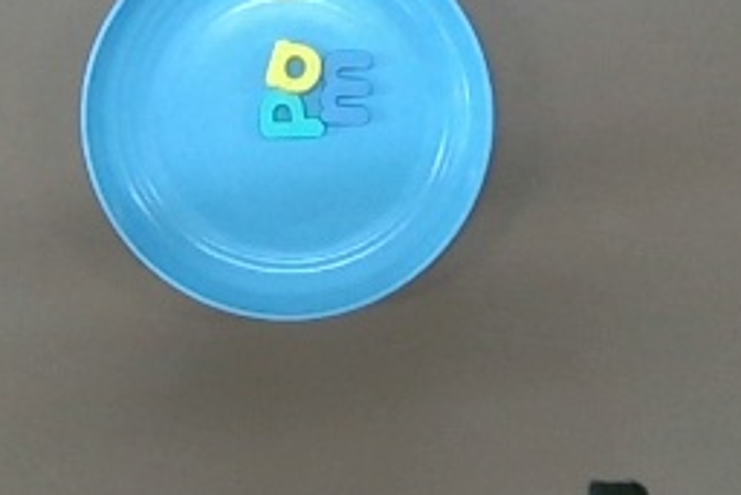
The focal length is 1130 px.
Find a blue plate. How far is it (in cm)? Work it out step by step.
Position in the image: (285, 85)
Endpoints: (82, 118), (490, 118)
Apparent span = 490 - 82 = 408 px
Actual span ≈ 19.5 cm
Distance from the camera = focal length · actual span / apparent span = 1130 · 19.5 / 408 = 54.0 cm
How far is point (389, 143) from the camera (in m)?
0.554
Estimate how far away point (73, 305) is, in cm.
57.0
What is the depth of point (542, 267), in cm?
57.1
